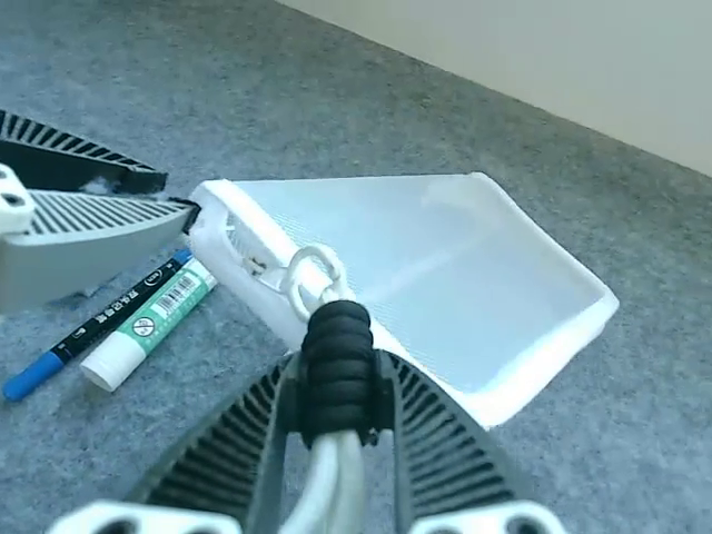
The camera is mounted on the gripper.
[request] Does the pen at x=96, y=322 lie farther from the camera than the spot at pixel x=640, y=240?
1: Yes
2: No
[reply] 2: No
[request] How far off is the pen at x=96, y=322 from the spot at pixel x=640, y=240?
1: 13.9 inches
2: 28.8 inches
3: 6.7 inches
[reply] 1: 13.9 inches
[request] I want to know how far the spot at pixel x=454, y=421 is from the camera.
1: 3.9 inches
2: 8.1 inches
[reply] 1: 3.9 inches
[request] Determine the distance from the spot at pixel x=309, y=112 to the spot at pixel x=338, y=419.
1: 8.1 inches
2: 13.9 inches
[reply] 2: 13.9 inches
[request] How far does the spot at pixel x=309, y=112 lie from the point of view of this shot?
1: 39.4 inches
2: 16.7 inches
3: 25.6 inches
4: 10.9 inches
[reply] 2: 16.7 inches
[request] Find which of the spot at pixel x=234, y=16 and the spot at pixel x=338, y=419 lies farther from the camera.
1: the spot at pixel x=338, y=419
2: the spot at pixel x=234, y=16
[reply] 2: the spot at pixel x=234, y=16
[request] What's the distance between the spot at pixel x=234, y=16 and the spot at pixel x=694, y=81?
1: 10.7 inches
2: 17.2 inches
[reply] 2: 17.2 inches
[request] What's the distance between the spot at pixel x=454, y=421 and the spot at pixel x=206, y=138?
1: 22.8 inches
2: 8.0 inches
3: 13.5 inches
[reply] 3: 13.5 inches
